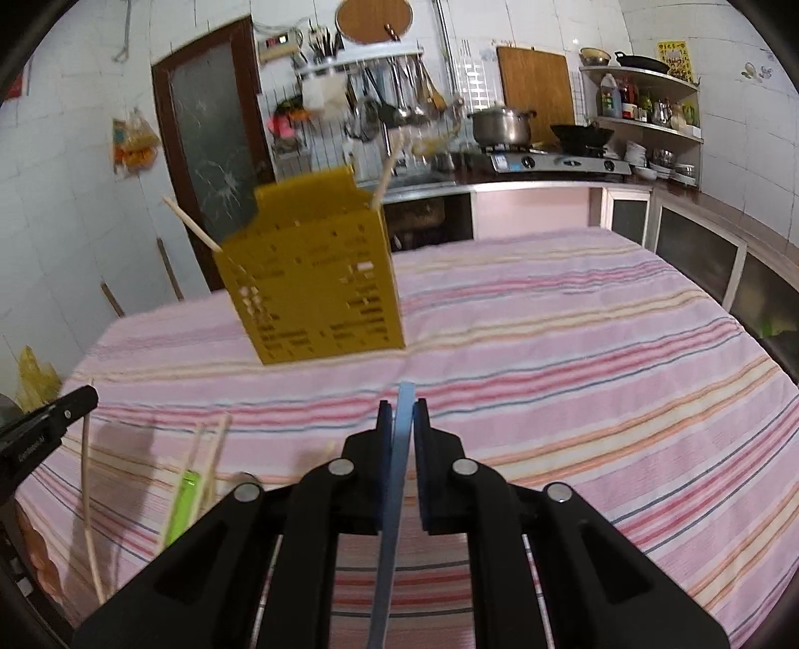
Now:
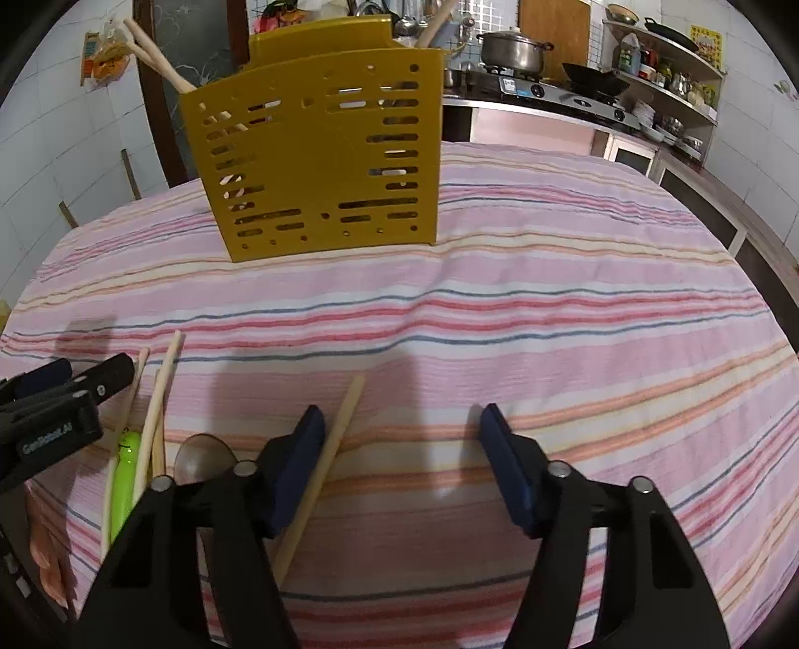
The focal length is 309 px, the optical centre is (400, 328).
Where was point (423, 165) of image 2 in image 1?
[383, 295]
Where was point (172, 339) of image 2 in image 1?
[221, 417]
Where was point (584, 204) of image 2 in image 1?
[538, 287]
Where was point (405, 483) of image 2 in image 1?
hidden
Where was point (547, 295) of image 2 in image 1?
[478, 379]
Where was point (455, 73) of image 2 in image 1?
[455, 155]
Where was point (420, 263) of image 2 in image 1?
[388, 365]
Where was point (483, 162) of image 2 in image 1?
[455, 265]
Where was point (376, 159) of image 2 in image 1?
[349, 294]
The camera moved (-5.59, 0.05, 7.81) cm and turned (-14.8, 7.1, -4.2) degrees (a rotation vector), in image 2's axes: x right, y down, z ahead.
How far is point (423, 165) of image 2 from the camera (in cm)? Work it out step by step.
Match in image 1: (383, 295)
Lens distortion: too large to triangulate
Depth by eye ≈ 16.5 cm
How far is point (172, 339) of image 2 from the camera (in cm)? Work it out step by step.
Match in image 1: (221, 417)
Lens distortion: too large to triangulate
Depth by eye ≈ 14.8 cm
